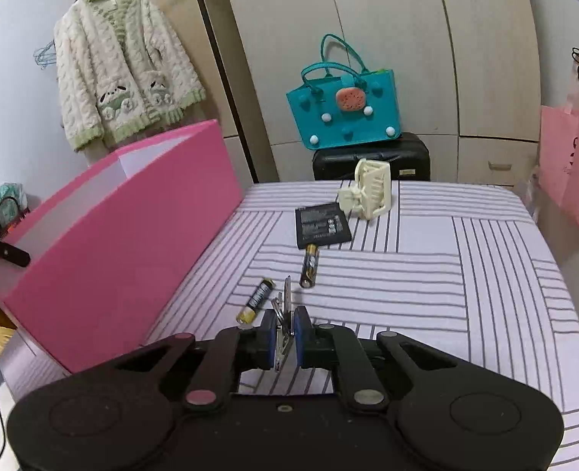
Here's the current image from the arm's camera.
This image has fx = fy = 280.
the hair clip at [370, 193] compared to the spot at pixel [157, 40], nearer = The hair clip at [370, 193]
the bench at [479, 292] distance from lens = 171 millimeters
lens-to-box at [117, 231] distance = 184 millimeters
farther from lens, the flat battery pack at [322, 225] or the spot at pixel [521, 328] = The flat battery pack at [322, 225]
the spot at pixel [420, 86] depth from viewpoint = 771 millimeters
the spot at pixel [234, 257] depth (from camera) = 270 millimeters
farther of the spot at pixel [148, 38] and the spot at pixel [74, 245] = The spot at pixel [148, 38]
3D distance between the flat battery pack at [322, 225] and the hair clip at [370, 193] = 55 millimeters
